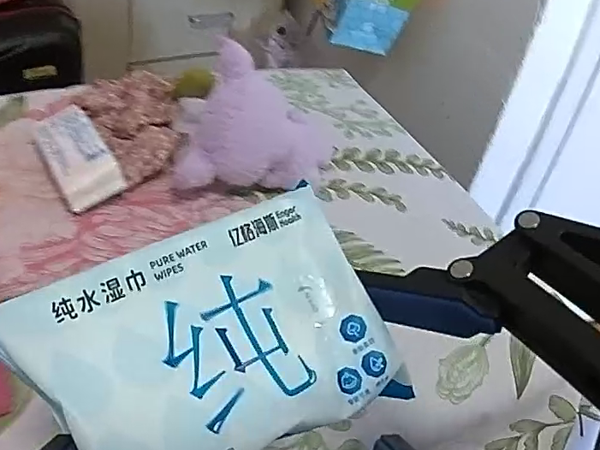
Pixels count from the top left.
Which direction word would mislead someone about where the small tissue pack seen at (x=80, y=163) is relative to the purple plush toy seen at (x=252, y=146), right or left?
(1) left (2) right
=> (2) right
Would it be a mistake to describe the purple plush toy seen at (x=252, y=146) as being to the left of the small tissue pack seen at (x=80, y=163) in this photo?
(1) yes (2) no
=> (1) yes
